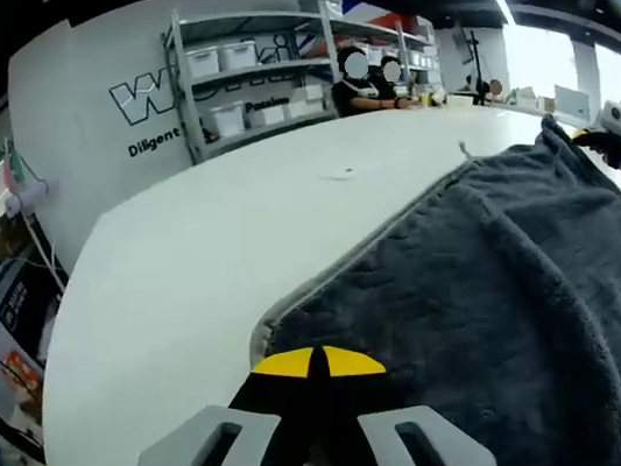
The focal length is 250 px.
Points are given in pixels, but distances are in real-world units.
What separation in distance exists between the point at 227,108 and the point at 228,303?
6.985 feet

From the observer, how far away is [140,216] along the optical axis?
1.435 feet

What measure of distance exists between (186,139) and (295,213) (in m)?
2.377

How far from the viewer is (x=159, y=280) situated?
21.6cm

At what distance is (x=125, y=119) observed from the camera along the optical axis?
1630 mm

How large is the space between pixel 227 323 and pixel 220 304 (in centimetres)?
2.2

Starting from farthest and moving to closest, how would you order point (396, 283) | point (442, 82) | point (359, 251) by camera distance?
point (442, 82), point (359, 251), point (396, 283)

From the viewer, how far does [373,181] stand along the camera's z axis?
1.051 feet

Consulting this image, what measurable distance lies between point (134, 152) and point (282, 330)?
2.485 m

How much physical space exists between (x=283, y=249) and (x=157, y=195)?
52.1 centimetres

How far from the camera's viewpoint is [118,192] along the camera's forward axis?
178.9cm

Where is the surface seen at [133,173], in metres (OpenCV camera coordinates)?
(-1.680, -0.581, 1.857)

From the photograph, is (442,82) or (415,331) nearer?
(415,331)

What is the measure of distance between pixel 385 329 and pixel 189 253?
0.716 ft

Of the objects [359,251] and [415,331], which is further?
[359,251]

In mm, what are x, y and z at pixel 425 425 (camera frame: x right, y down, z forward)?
(34, 58, 51)

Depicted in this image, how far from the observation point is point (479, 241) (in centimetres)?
15.7

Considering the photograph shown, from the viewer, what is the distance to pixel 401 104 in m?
1.247

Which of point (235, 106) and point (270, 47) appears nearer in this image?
point (235, 106)

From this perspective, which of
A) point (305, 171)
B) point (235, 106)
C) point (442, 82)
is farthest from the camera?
point (442, 82)

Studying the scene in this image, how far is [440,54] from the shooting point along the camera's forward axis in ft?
13.102

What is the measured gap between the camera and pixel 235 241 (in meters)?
0.250

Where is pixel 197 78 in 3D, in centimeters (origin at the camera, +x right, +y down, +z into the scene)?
(-85.6, -117.0, 145.9)
